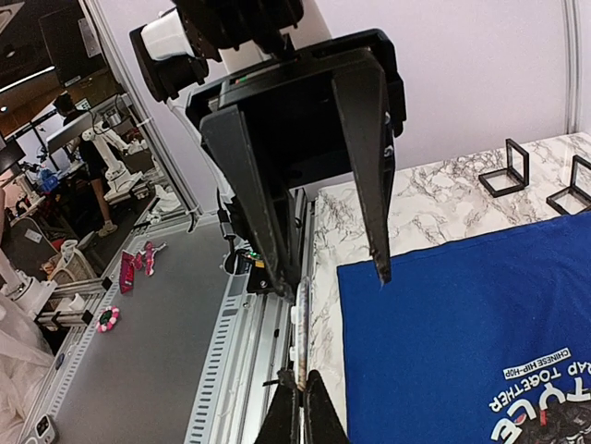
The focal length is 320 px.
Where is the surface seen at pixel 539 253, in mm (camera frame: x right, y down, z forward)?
(350, 48, 359)

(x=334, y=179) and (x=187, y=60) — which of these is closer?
(x=187, y=60)

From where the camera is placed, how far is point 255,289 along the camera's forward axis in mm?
527

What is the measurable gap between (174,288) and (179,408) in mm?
281

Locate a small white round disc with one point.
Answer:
(301, 314)

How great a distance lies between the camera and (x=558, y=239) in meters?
0.360

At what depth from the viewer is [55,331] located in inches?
26.11

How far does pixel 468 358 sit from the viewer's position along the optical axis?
297 mm

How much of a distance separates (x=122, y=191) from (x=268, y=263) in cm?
132.6

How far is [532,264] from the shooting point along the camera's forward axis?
1.159 ft

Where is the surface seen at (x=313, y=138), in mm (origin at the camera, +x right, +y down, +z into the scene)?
(8, -40, 149)

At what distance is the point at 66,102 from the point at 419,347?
401.0 centimetres

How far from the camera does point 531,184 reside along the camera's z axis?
476 millimetres

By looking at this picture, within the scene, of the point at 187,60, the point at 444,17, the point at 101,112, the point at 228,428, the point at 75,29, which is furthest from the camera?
the point at 101,112

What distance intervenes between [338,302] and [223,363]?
0.636ft

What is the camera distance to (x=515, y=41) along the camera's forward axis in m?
0.490

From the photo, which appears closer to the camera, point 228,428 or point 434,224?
point 228,428

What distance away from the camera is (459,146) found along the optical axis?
658mm
